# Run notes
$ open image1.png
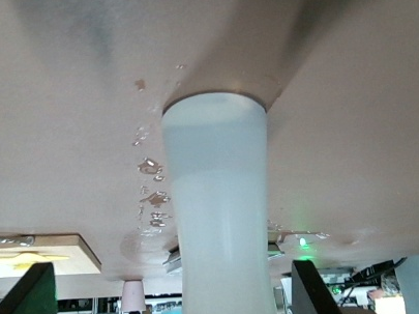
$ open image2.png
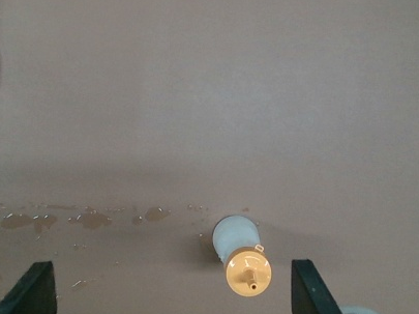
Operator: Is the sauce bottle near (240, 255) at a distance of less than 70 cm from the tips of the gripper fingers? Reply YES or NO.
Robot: YES
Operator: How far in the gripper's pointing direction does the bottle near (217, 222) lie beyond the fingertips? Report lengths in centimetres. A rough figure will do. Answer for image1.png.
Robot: 5 cm
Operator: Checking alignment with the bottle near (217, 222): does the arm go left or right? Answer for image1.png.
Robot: right
